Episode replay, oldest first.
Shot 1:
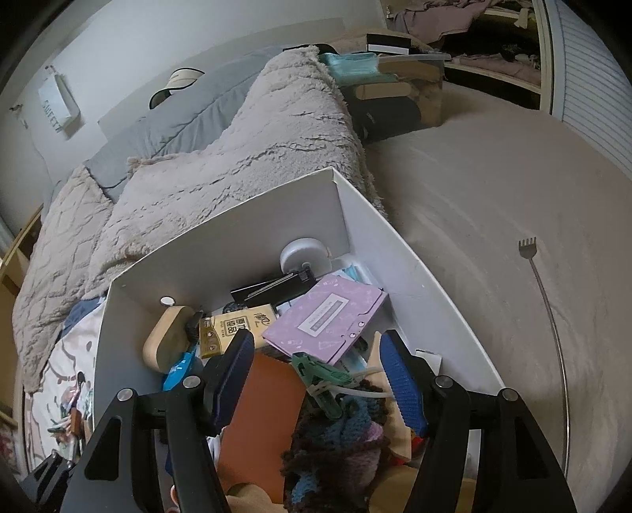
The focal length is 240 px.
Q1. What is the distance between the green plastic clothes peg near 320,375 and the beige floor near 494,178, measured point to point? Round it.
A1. 40 centimetres.

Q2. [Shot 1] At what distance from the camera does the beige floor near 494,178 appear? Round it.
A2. 31 centimetres.

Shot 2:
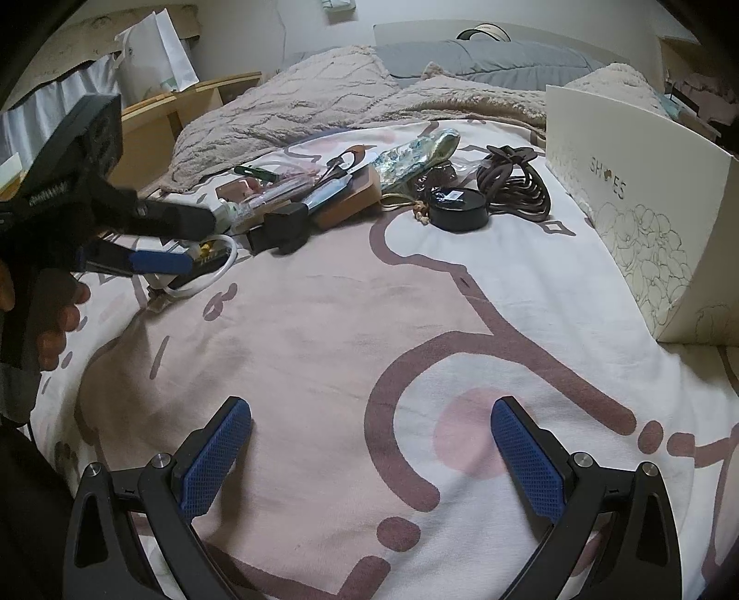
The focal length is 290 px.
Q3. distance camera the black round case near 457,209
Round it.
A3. 18 centimetres.

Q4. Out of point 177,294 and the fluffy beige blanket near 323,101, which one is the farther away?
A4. The fluffy beige blanket near 323,101.

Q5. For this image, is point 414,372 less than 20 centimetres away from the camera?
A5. Yes.

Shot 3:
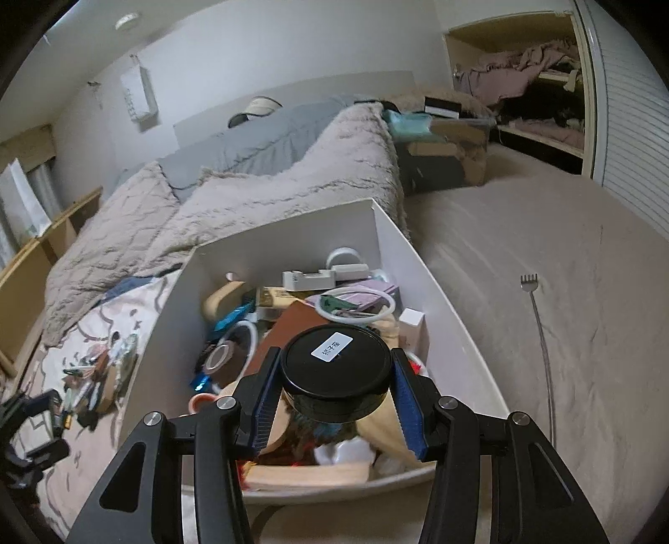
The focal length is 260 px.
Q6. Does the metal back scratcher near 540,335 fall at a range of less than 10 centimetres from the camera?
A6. No.

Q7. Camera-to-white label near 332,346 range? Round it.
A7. 11 centimetres.

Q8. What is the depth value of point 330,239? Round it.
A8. 35 centimetres.

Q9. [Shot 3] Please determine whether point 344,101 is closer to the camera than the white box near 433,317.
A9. No.

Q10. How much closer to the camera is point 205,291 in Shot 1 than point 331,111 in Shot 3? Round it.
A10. 46 centimetres.

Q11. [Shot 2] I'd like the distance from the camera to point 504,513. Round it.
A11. 7 centimetres.

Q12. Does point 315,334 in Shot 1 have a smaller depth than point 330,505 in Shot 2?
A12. No.

